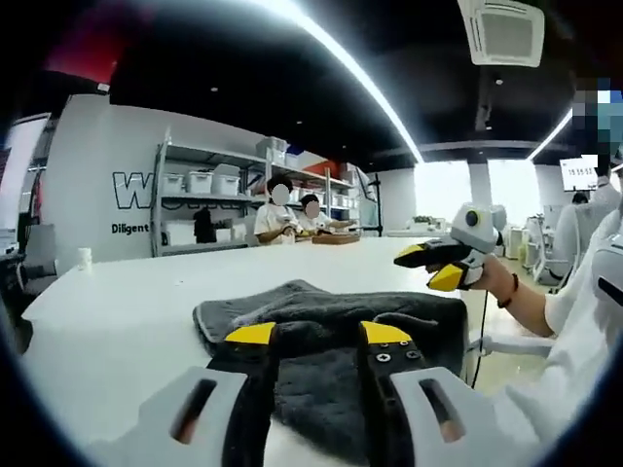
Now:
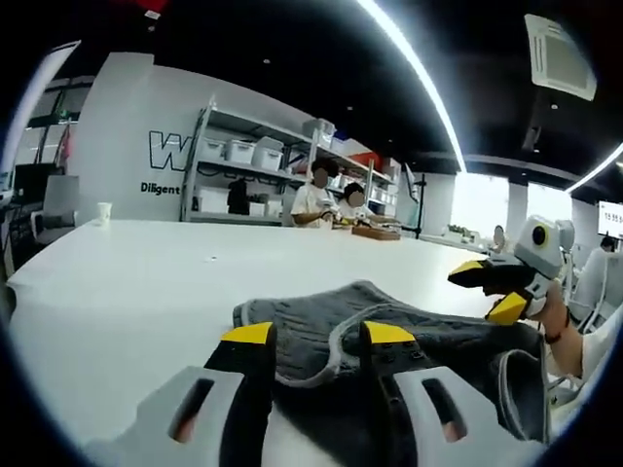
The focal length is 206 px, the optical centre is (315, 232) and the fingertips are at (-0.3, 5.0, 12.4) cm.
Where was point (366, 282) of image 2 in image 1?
[298, 281]
